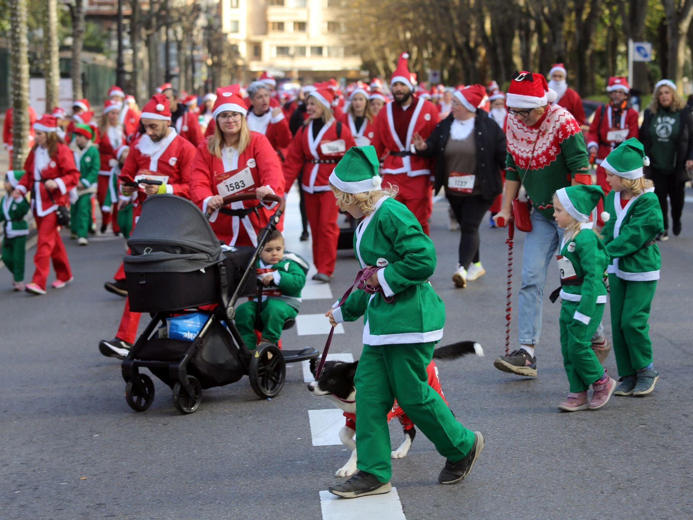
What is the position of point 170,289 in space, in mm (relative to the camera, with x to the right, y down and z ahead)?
(-1023, 169, 6184)

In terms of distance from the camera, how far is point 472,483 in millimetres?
5062

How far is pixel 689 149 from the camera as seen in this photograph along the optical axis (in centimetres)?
1304

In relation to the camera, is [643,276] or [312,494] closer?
[312,494]

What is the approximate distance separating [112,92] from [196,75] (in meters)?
57.0

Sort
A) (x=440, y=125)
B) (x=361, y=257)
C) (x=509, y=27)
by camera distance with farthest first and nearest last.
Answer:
(x=509, y=27) → (x=440, y=125) → (x=361, y=257)

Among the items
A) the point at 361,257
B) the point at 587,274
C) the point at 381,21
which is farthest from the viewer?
the point at 381,21

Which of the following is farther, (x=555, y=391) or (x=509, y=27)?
(x=509, y=27)

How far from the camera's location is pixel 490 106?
60.8 ft

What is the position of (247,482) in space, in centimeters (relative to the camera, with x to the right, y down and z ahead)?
(-48, 108, 519)

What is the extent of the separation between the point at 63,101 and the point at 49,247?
18690 mm

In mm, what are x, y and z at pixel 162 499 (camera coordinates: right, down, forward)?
(-858, 1118, 4960)

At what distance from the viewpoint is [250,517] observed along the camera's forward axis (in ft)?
15.5

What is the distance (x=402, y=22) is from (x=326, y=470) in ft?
228

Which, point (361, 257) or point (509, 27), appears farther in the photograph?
point (509, 27)

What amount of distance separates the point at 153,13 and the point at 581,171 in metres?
35.5

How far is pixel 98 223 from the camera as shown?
18173 millimetres

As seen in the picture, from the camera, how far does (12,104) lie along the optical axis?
19030 mm

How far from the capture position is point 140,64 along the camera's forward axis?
41.3 metres

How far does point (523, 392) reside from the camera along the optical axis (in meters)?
6.71

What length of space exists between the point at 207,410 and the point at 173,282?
880mm

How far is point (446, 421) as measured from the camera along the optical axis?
191 inches

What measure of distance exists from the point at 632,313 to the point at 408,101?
5.11 meters
